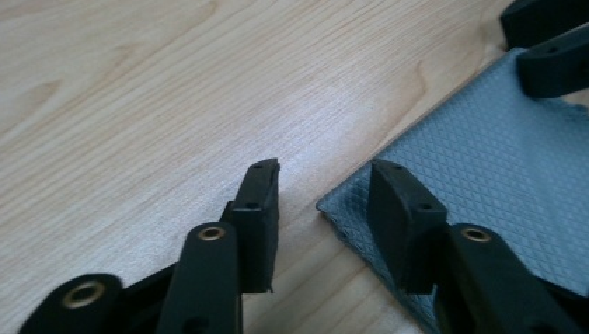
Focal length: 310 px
Measured in 3D, the distance from pixel x=283, y=174 to pixel x=65, y=197 is 8.0 cm.
The offset in depth of pixel x=135, y=52 relative to pixel x=17, y=244 is 3.9 cm.
Pixel x=502, y=209 has a depth from the camera of 9.7 cm.
Pixel x=401, y=28 lies at roughly 15.6 cm from the camera.
The range from the camera to pixel x=282, y=121 is 12.8 cm.
